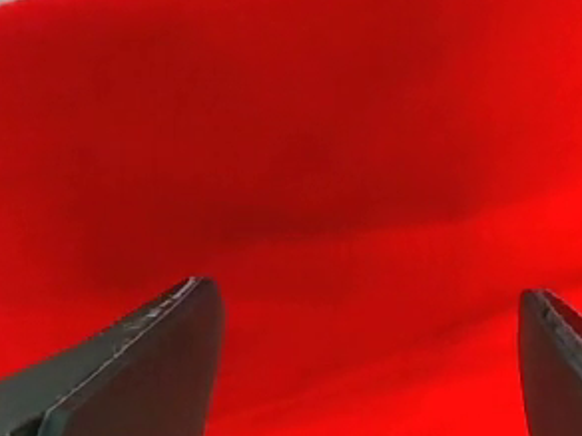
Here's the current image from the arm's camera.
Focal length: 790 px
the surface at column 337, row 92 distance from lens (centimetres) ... 15.2
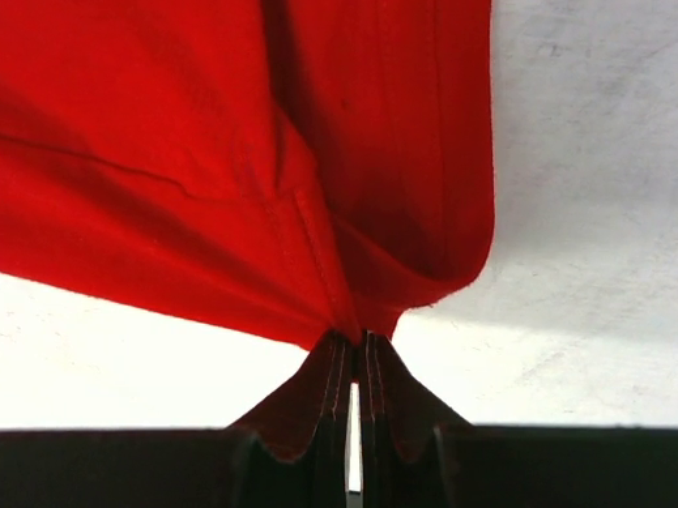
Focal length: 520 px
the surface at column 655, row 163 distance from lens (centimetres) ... 11.7
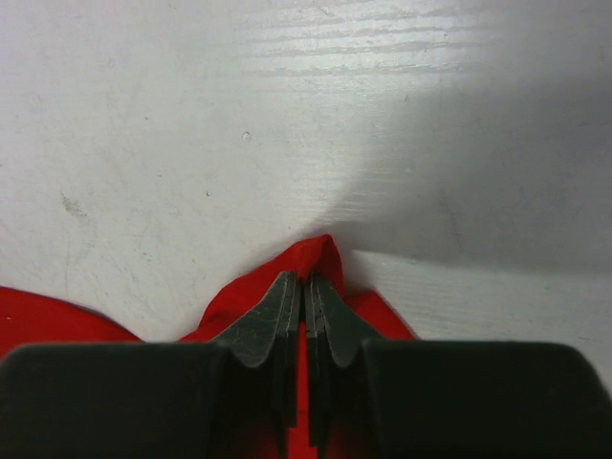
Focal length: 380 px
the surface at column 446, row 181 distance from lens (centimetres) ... 13.3
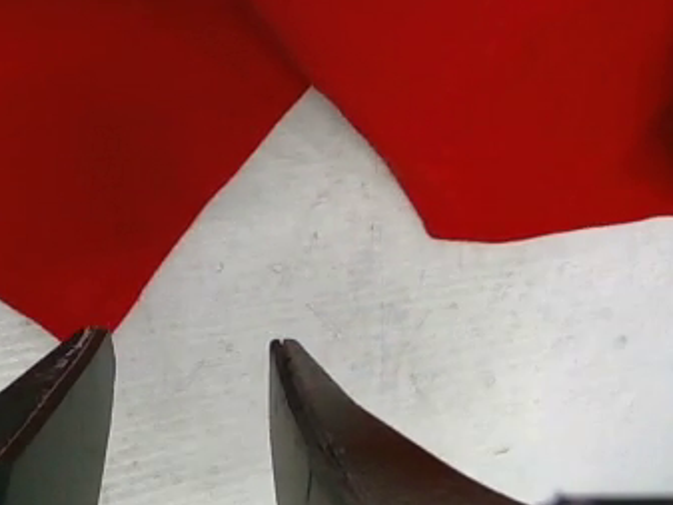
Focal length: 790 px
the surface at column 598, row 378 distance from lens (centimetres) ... 29.9
